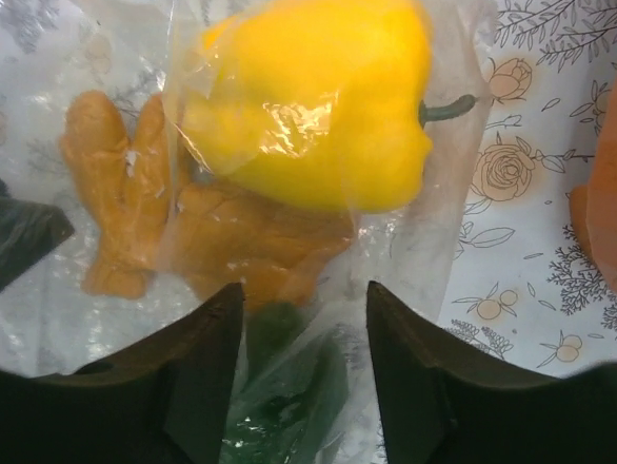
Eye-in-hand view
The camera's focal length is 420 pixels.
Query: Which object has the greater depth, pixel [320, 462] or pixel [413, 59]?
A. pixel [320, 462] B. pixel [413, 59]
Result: A
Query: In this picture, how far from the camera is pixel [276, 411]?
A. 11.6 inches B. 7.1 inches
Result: B
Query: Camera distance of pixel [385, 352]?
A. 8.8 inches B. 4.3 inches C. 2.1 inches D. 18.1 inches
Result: B
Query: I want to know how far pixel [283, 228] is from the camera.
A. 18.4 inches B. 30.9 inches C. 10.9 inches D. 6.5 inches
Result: D
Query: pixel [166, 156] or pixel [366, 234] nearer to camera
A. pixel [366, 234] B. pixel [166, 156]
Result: B
